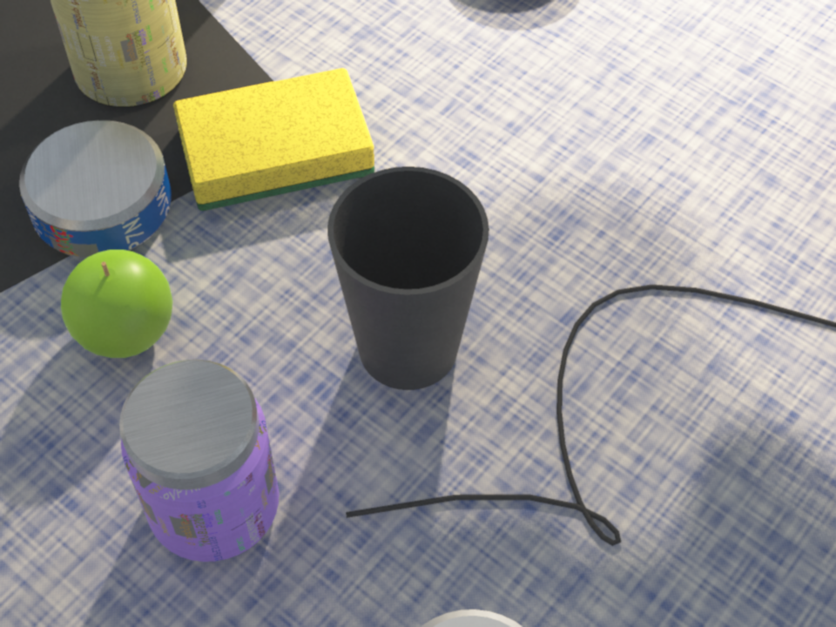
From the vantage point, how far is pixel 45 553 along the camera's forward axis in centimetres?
64.8

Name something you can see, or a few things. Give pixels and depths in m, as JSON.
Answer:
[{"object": "cup", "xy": [407, 252], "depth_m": 0.694}, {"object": "can", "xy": [96, 188], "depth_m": 0.737}]

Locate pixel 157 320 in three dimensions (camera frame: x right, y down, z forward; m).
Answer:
(-0.142, 0.004, 0.687)

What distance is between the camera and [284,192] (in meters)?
0.778

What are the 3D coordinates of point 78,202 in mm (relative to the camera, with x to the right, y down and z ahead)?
(-197, -64, 731)

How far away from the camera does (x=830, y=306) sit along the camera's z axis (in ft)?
2.418

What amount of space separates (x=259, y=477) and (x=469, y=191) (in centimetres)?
17.8

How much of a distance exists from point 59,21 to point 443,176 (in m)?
0.286

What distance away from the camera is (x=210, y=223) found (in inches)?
30.24

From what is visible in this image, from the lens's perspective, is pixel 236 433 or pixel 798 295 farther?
pixel 798 295

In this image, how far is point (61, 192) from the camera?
735 mm

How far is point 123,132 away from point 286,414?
0.206 meters

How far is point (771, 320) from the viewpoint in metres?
0.731

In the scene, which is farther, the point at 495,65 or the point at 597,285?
the point at 495,65

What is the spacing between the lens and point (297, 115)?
782 millimetres

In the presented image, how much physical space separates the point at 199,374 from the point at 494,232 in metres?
0.239

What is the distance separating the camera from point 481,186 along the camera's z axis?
0.786 meters

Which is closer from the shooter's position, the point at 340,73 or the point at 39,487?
the point at 39,487
